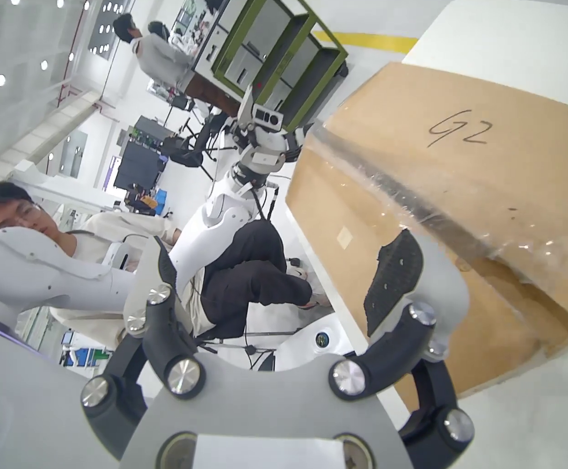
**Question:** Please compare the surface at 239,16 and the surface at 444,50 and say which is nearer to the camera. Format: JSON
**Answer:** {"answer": "surface at 444,50"}

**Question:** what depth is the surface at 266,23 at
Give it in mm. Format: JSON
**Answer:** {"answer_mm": 1370}

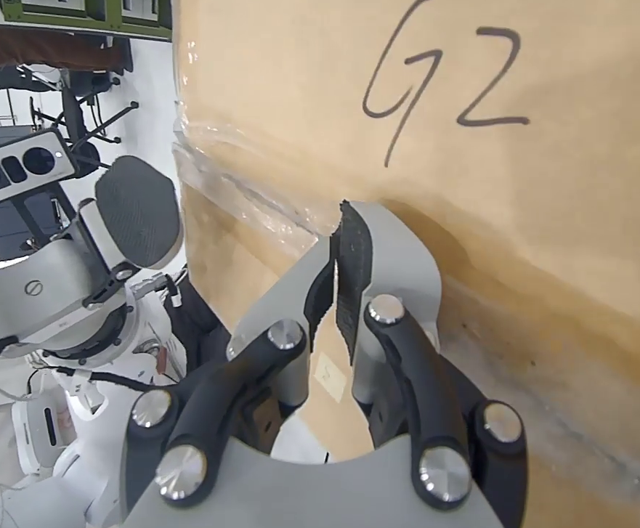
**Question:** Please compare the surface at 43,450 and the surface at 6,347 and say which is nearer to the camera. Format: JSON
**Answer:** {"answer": "surface at 6,347"}

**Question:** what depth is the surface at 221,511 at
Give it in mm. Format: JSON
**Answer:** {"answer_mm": 58}

